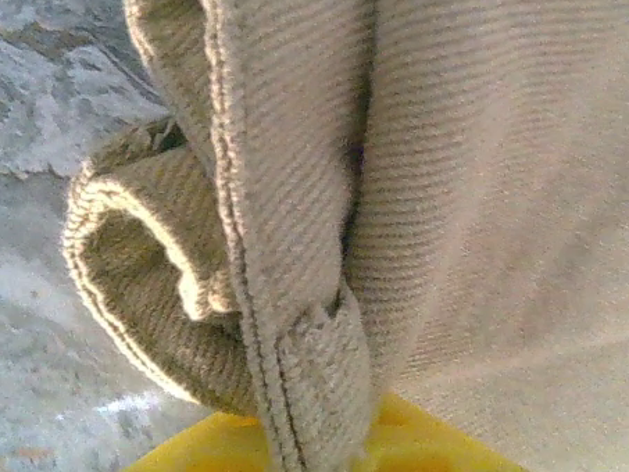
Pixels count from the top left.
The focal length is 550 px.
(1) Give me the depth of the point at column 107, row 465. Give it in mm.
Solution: 105 millimeters
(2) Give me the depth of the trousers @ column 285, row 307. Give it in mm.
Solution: 65 millimeters
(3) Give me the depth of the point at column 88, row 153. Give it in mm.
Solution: 89 millimeters
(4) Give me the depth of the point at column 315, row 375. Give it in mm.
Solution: 66 millimeters
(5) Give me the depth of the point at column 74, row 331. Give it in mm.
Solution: 96 millimeters
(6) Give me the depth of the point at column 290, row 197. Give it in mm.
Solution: 67 millimeters
